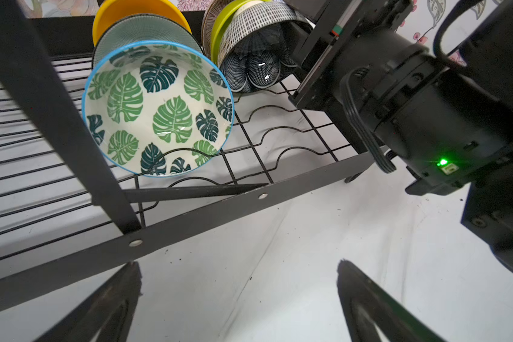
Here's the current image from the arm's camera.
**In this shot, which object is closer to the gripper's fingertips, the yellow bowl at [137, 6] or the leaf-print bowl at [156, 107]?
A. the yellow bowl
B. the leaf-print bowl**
B. the leaf-print bowl

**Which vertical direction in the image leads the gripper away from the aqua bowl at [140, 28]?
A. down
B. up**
A. down

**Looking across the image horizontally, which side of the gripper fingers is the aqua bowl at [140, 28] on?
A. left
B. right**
A. left

